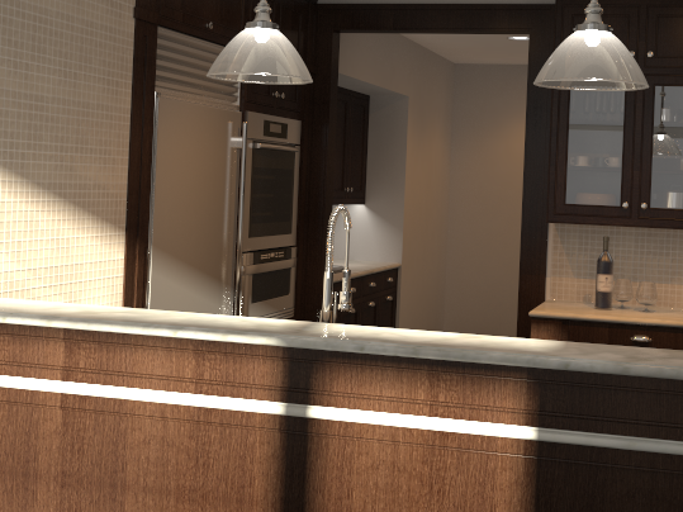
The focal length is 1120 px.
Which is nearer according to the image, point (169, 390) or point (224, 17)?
point (169, 390)

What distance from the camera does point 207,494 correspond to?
3168mm

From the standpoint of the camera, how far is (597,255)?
6.03 metres

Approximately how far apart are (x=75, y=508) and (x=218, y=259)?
7.21ft

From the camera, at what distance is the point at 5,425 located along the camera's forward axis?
11.0 ft

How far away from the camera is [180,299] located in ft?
16.5

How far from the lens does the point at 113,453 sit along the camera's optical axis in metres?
3.25

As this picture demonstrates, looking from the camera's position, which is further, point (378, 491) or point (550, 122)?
point (550, 122)

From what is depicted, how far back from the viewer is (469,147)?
386 inches

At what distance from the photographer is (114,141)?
4.38 meters

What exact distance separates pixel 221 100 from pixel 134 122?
2.99 ft

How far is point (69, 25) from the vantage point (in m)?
4.01

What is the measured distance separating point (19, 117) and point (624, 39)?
3.21 m

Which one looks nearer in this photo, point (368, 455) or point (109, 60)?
point (368, 455)

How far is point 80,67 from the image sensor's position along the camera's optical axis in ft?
13.5

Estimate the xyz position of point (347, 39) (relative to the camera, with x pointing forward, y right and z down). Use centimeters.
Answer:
(687, 4, -134)

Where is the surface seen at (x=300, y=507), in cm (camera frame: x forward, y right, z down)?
(309, -11, 67)

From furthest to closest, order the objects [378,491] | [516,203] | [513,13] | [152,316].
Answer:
[516,203] → [513,13] → [152,316] → [378,491]

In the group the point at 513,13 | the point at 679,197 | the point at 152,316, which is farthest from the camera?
the point at 513,13

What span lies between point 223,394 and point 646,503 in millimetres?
1157

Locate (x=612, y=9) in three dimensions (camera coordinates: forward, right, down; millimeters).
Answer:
(5644, 1402, -1273)

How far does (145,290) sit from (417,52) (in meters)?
4.40

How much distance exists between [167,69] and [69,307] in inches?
64.4
